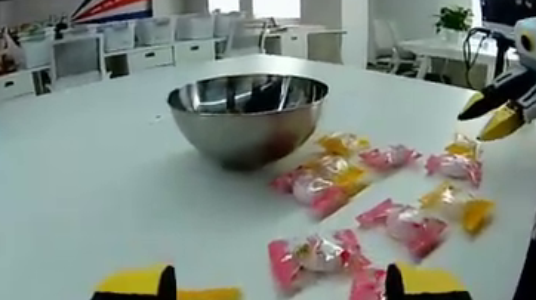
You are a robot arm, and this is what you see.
depth to the steel bowl - 29.5 cm
the steel bowl width across - 14.9 cm
the pink packet at (456, 166) distance from lens - 33.3 cm
direct distance the pink packet at (456, 166)–the steel bowl at (243, 120) - 25.7 cm
